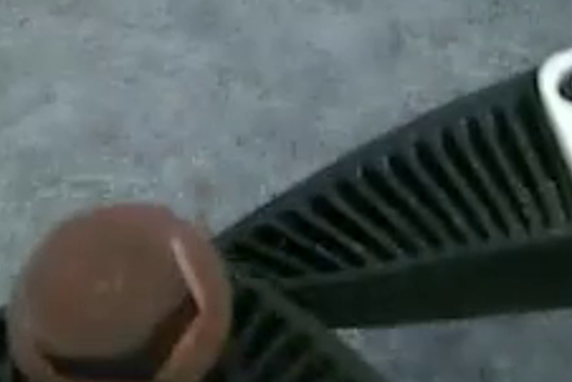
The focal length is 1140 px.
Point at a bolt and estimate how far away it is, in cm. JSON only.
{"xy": [117, 299], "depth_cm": 11.5}
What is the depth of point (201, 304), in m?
0.115
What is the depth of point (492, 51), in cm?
33.5
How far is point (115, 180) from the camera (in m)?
0.300
